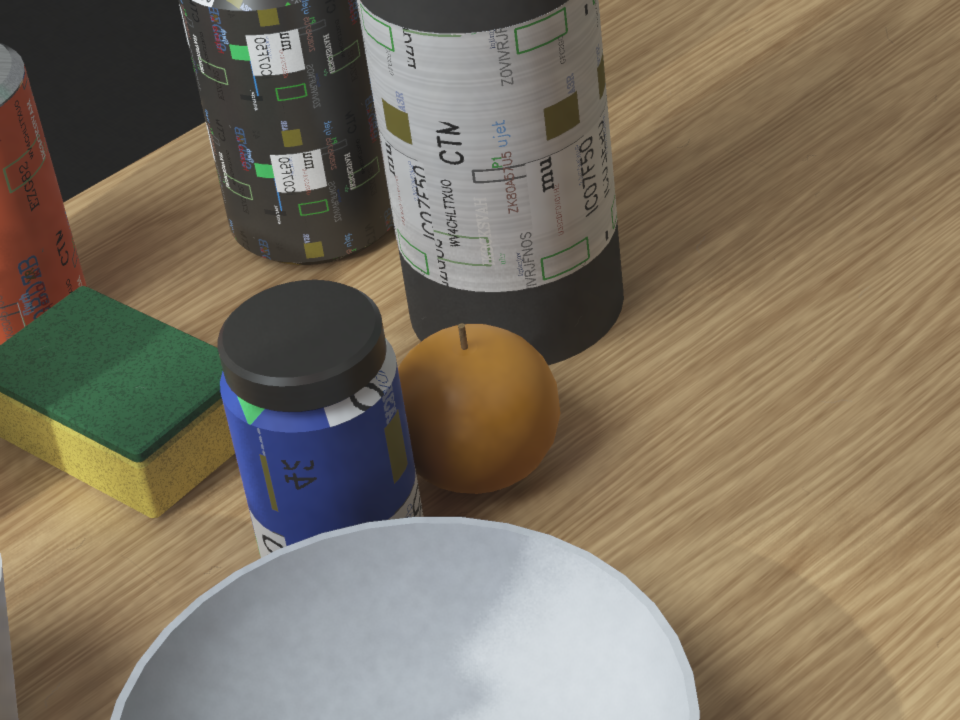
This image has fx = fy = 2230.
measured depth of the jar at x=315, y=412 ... 73.4 cm
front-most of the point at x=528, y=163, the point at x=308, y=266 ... the point at x=528, y=163
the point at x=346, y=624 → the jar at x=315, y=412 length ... 7.4 cm
